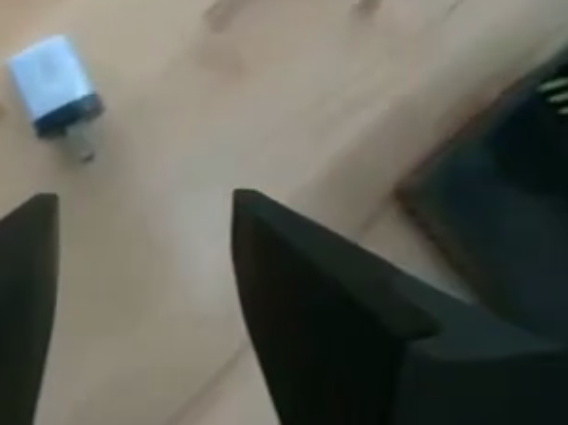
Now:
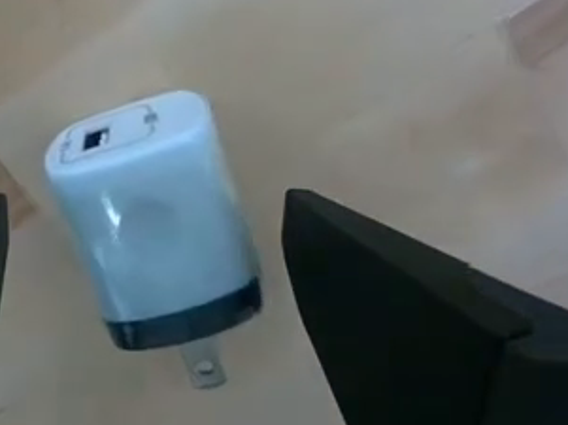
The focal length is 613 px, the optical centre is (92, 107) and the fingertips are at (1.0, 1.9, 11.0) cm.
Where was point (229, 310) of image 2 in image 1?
[84, 108]
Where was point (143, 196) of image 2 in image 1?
[44, 60]
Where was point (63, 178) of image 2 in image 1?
[11, 61]
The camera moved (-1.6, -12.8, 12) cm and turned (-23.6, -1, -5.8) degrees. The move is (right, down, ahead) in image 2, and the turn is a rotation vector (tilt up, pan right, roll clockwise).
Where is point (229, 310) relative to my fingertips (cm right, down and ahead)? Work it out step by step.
In image 1: (84, 108)
Lens distortion: small
Without the rotation = (84, 108) rotated by (23.6, 1, 5.8) degrees = (108, -159)
Disparity in y = -159 - 310 = -469 px
Pixels from centre = -159 - 107 = -266 px
Depth = (focal length * move down - pixels from centre * move ahead) / disparity = (613 * (-12.8) - (-266) * 12) / (-469) = (-7846.4 - (-3192)) / (-469) = -4654.4 / (-469) = 9.9 cm
Right of the camera = (x - centre x) * depth / focal length = (229 - 92) * 9.9 / 613 = 2.2 cm
Down from the camera = (y - centre y) * depth / focal length = (310 - 107) * 9.9 / 613 = 3.3 cm
From the fingertips = (right, down, depth) - fingertips = (2.2, 3.3, 9.9) - (1.0, 1.9, 11.0) = (1.2, 1.4, -1.1) cm
Between the fingers? yes
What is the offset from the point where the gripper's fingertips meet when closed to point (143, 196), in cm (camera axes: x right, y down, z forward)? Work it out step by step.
In image 1: (44, 60)
Lens distortion: small
Without the rotation = (44, 60) rotated by (23.6, 1, 5.8) degrees = (69, -223)
Disparity in y = -223 - 196 = -419 px
Pixels from centre = -223 - 107 = -330 px
Depth = (focal length * move down - pixels from centre * move ahead) / disparity = (613 * (-12.8) - (-330) * 12) / (-419) = (-7846.4 - (-3960)) / (-419) = -3886.4 / (-419) = 9.3 cm
Right of the camera = (x - centre x) * depth / focal length = (143 - 92) * 9.3 / 613 = 0.8 cm
Down from the camera = (y - centre y) * depth / focal length = (196 - 107) * 9.3 / 613 = 1.4 cm
From the fingertips = (right, down, depth) - fingertips = (0.8, 1.4, 9.3) - (1.0, 1.9, 11.0) = (-0.2, -0.5, -1.7) cm
Between the fingers? maybe
